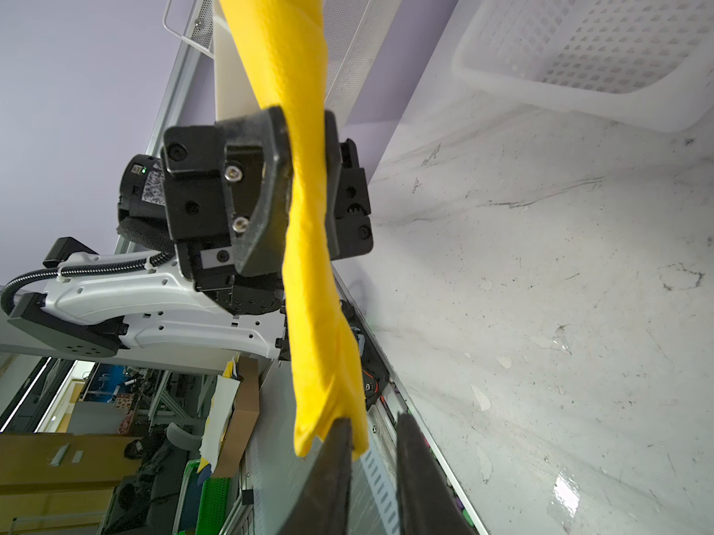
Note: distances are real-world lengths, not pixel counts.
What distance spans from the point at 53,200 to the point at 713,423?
877 millimetres

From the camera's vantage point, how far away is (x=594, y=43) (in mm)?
316

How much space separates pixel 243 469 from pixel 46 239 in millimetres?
649

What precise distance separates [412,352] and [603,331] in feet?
0.755

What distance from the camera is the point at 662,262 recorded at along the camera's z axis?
0.227m

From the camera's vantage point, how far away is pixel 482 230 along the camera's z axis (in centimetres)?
38.3

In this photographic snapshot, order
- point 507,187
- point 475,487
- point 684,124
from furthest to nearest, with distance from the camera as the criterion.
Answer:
point 507,187 → point 475,487 → point 684,124

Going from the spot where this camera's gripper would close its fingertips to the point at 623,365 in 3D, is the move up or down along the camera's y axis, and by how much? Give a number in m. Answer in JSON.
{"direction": "down", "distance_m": 0.025}

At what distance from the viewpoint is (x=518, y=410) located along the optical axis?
0.943 ft

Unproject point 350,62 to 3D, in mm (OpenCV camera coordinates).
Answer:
(-10, -310, 476)

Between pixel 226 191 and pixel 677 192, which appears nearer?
pixel 226 191

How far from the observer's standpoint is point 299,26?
0.259ft

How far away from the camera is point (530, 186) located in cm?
34.2

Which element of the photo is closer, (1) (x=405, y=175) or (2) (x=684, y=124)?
(2) (x=684, y=124)

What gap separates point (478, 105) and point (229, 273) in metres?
0.459

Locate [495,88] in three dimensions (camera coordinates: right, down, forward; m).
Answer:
(0.138, -0.167, 0.288)

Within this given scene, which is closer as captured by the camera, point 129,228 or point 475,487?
point 129,228

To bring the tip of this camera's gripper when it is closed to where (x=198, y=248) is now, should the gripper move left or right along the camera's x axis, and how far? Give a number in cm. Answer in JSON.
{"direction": "left", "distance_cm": 8.2}

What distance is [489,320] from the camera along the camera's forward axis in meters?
0.340

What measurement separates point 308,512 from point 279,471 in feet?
2.283

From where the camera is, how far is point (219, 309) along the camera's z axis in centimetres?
30.8

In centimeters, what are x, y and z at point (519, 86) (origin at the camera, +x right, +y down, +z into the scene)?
(14.7, -15.3, 26.1)

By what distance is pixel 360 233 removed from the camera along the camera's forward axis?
168 mm

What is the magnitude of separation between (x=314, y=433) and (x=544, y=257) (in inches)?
11.84

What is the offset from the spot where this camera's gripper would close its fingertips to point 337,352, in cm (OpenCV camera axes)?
(-0.9, -2.3, -0.1)

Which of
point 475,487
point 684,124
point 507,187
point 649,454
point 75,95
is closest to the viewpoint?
point 649,454

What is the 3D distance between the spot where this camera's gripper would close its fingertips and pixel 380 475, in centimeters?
38.3
